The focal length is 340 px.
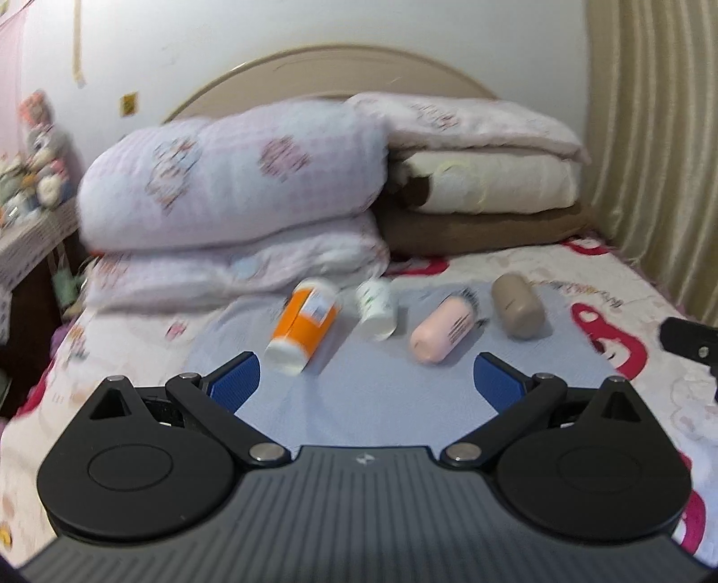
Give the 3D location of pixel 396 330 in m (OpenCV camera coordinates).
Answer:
(0.056, 0.087, 0.555)

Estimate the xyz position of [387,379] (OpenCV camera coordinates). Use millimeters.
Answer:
(35, 144, 465)

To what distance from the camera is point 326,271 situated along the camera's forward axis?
64.7cm

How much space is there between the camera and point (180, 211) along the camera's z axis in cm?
52.7

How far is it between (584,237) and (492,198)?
15.49 inches

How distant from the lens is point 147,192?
501mm

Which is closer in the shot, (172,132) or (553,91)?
(172,132)

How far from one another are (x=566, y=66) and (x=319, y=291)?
1421mm

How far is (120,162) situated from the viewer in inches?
19.63

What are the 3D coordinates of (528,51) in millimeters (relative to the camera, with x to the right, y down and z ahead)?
(662, -912, 993)

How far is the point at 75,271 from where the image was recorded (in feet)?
3.182

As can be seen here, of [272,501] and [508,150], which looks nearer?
[272,501]

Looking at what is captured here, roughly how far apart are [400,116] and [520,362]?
55.8cm

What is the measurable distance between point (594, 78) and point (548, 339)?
130.2cm

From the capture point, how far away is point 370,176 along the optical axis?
60.1 cm

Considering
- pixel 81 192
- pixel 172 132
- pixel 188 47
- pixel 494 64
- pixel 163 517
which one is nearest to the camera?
pixel 163 517

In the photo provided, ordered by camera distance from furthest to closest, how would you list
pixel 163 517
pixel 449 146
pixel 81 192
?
pixel 449 146 → pixel 81 192 → pixel 163 517

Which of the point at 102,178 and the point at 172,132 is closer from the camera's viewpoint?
the point at 102,178

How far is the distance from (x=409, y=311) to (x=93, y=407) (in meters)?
0.559

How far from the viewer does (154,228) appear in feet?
1.721

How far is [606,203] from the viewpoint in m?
1.131

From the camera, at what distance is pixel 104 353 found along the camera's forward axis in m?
0.490

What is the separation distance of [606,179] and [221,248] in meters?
1.425
